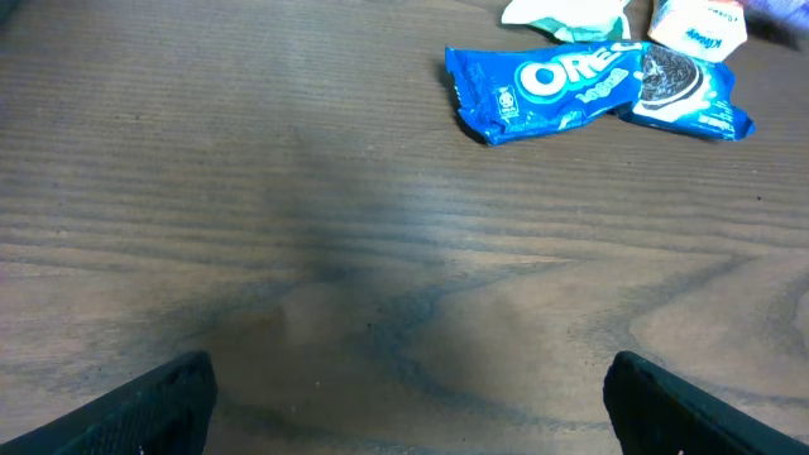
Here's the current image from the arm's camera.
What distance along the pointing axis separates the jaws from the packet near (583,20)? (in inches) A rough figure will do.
8 inches
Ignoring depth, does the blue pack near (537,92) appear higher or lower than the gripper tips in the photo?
higher
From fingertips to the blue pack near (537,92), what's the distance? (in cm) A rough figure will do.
17 centimetres
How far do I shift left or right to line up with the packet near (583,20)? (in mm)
right by 110 millimetres
